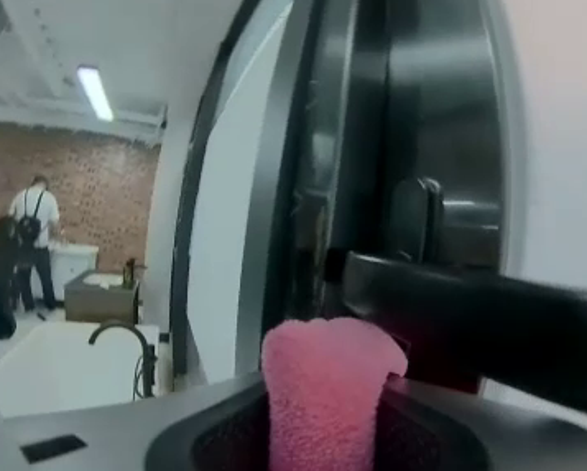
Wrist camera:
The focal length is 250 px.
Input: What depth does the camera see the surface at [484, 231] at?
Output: 92 mm, roughly.
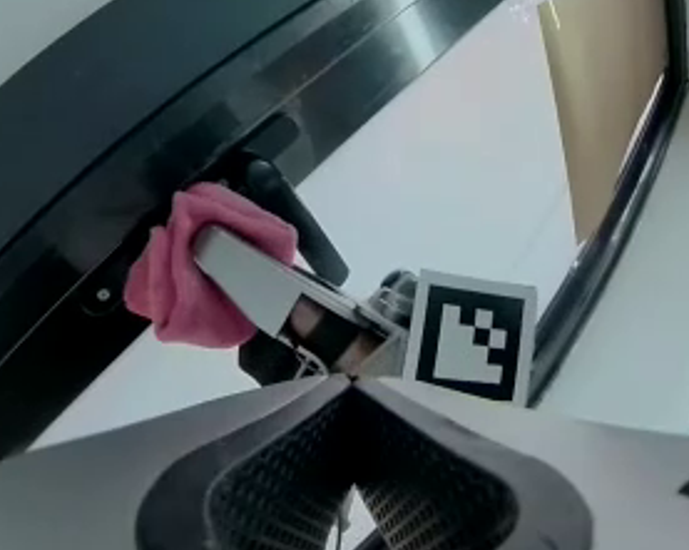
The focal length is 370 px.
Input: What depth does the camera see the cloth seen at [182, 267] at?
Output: 222 mm, roughly.
